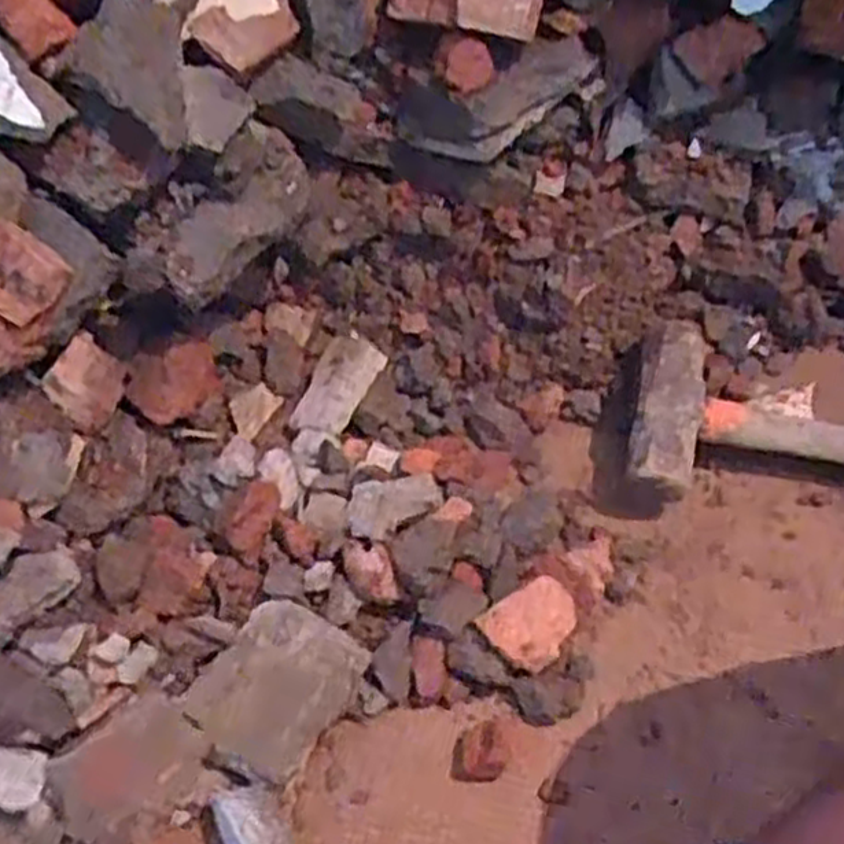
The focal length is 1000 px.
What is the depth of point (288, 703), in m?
0.539
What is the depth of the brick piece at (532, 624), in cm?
58.7
